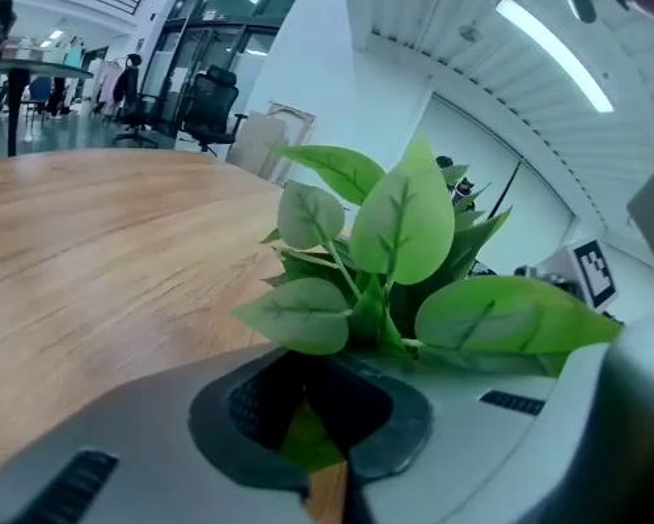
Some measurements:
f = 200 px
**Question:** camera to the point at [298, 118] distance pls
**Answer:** ~94.3 inches

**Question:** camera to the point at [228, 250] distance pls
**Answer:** ~11.2 inches

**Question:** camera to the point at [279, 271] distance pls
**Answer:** ~12.3 inches

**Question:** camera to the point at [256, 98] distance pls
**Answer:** ~92.5 inches

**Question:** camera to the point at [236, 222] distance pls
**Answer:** ~14.8 inches

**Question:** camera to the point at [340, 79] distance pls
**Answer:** ~85.1 inches

